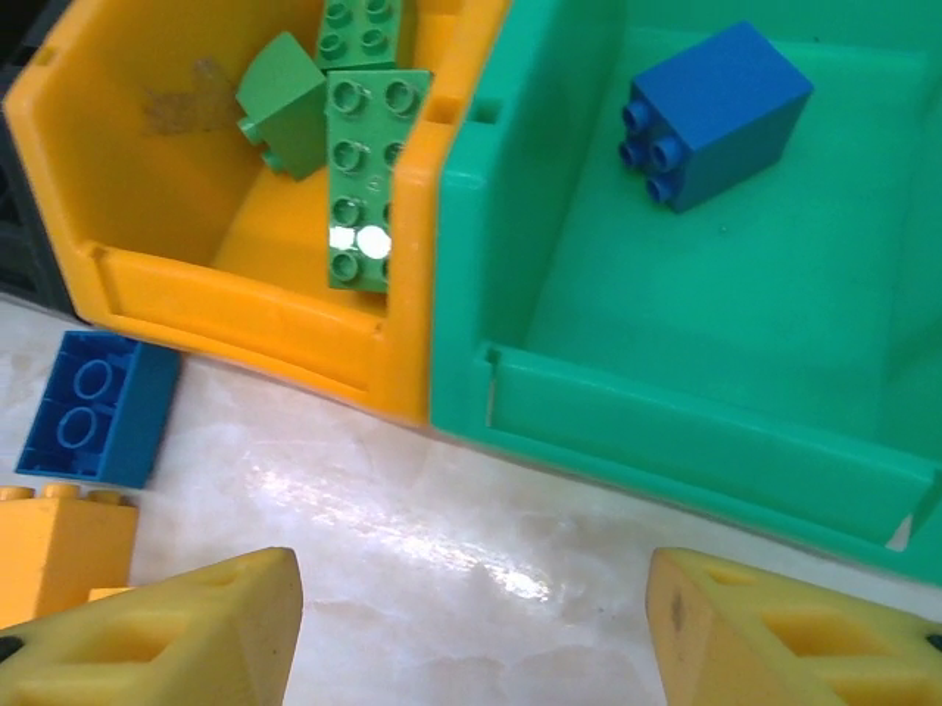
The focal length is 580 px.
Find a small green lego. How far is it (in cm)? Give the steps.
Location: (283, 88)
Edges: (281, 34), (281, 171)
Apparent size = 171 − 34 = 137 px
Real size ≈ 4.6 cm
Distance = focal length × real size / apparent size = 580 × 4.6 / 137 = 19.5 cm
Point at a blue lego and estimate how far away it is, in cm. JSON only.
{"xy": [711, 116], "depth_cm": 16.0}
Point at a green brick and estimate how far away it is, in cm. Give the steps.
Location: (364, 33)
Edges: (318, 36), (414, 36)
Apparent size = 414 − 318 = 96 px
Real size ≈ 3.6 cm
Distance = focal length × real size / apparent size = 580 × 3.6 / 96 = 21.8 cm
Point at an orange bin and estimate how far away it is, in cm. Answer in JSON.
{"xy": [192, 249], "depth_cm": 20.1}
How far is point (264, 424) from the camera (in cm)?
19.2
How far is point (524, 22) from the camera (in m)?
0.12
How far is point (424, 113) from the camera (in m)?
0.12
